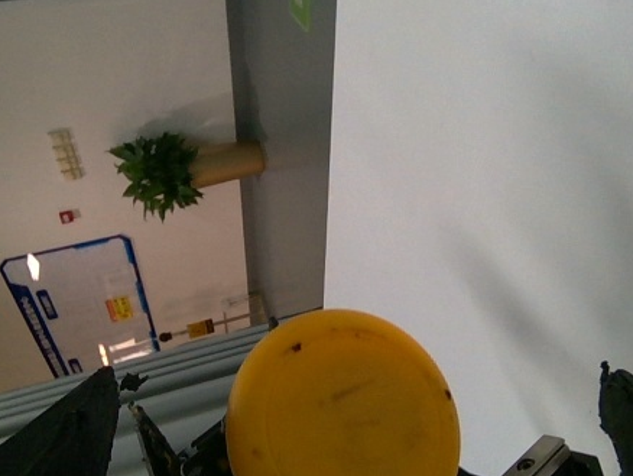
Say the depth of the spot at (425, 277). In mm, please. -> 383 mm from the camera.
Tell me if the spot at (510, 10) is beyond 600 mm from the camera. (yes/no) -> No.
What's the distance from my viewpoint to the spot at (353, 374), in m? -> Approximately 0.088 m.
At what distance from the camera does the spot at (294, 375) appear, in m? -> Depth: 0.086 m.
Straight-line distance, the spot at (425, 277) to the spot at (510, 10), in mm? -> ~182 mm
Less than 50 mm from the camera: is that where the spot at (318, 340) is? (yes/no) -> No.
